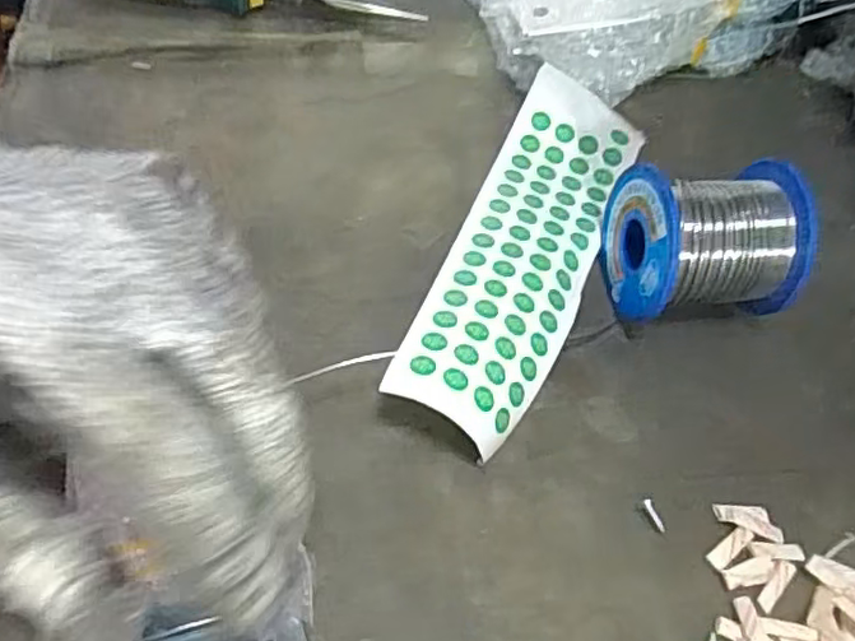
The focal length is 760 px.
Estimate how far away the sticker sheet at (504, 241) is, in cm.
33.3
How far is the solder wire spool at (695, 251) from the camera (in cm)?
32.2
